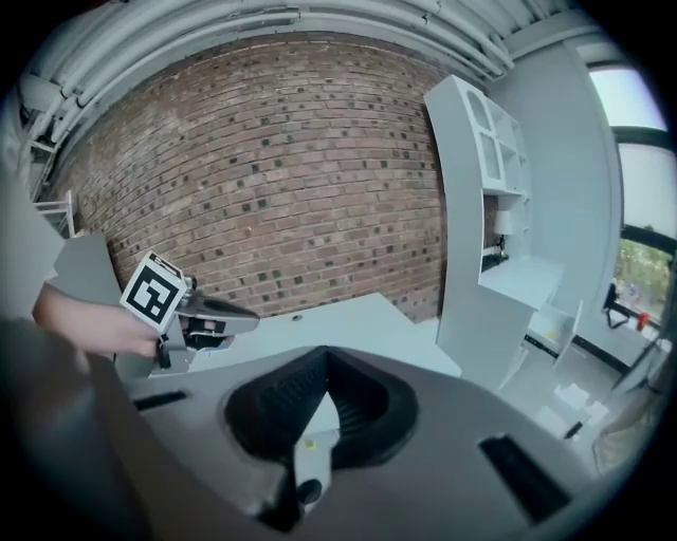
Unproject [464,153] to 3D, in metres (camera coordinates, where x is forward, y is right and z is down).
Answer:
(0.567, 0.667, -0.591)

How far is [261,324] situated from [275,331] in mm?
120

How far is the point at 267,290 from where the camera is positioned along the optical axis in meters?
0.795

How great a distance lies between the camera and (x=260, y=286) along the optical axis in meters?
0.783

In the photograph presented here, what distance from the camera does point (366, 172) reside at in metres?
0.734

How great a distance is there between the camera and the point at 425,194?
83.2 cm

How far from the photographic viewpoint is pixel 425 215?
0.867 meters

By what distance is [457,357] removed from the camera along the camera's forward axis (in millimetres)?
901

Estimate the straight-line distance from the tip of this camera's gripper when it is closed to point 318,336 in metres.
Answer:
0.579

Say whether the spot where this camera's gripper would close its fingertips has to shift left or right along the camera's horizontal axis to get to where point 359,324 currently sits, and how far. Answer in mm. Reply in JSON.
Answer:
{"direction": "right", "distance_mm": 117}

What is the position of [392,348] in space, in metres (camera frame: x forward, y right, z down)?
(0.503, 0.206, 0.271)

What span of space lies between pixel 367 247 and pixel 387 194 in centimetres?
30.9

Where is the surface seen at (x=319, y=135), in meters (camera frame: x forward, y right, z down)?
(0.638, -0.065, -0.650)

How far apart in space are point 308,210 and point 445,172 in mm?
817

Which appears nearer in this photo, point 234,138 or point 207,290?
point 234,138

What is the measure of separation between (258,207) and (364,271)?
632 millimetres

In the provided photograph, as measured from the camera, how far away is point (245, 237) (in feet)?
2.307

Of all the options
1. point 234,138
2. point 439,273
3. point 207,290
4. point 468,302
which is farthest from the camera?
point 439,273

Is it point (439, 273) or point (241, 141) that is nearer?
point (241, 141)

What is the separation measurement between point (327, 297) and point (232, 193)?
2.341ft

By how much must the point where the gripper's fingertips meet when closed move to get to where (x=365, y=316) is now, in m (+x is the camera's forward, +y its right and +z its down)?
(0.606, 0.154, 0.162)

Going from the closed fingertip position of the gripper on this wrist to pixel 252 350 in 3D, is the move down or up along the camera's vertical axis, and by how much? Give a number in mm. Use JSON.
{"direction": "down", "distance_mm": 292}

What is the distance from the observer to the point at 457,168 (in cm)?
64.4

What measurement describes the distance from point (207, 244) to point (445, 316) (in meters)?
1.542

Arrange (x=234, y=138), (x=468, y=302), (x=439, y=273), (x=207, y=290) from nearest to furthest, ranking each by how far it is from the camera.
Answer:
1. (x=234, y=138)
2. (x=207, y=290)
3. (x=468, y=302)
4. (x=439, y=273)

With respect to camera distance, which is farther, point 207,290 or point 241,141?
point 207,290

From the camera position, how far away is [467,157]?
1.857 feet
